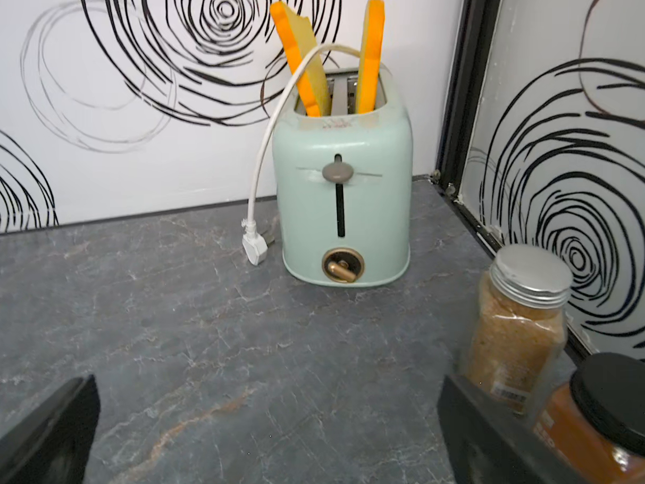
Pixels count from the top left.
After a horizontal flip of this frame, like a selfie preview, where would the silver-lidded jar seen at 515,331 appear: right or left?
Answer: left
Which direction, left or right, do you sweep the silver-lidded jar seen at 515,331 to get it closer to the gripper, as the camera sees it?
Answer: left
